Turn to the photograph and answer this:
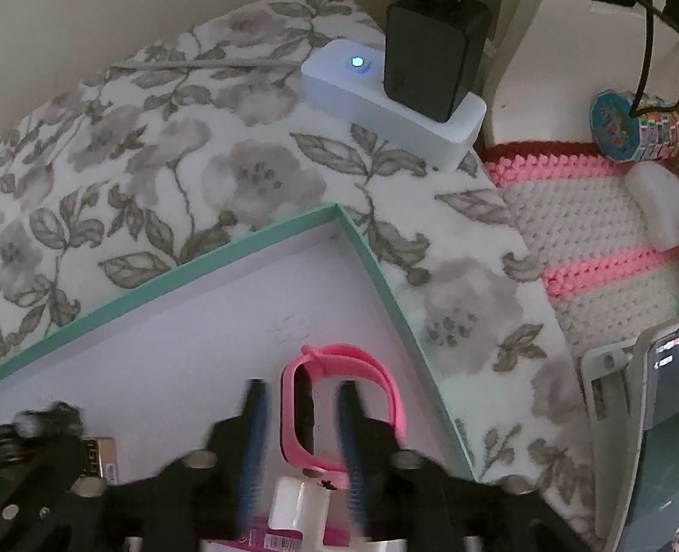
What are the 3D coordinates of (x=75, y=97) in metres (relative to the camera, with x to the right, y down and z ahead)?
(-0.263, -0.190, 0.271)

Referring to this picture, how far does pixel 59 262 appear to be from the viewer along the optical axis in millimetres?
204

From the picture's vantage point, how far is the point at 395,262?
19.1cm

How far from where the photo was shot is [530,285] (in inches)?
7.21

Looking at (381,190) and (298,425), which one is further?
(381,190)

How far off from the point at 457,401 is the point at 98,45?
1.552ft

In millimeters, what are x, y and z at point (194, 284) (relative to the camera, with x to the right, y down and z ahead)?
(-74, 4, 177)

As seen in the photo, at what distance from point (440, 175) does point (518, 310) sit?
9.0 cm

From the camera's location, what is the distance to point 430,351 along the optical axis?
0.570 feet

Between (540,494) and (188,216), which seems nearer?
(540,494)

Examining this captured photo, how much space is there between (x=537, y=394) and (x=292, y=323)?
0.436 ft

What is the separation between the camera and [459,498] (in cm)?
6.9

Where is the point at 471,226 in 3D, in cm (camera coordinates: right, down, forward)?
(7.4, -2.8, 19.6)

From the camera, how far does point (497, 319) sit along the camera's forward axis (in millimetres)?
178

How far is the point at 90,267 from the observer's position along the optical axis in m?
0.201

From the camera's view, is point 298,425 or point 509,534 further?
point 298,425

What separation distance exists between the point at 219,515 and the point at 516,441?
0.495 feet

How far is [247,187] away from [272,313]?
0.269 feet

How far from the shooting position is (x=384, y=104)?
0.196 metres

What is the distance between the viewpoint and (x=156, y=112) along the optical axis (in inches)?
9.58

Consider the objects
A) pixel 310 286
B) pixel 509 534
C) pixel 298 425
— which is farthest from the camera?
pixel 310 286

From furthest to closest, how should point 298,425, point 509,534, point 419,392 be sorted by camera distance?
point 419,392 → point 298,425 → point 509,534

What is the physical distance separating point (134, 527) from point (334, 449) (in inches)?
4.38
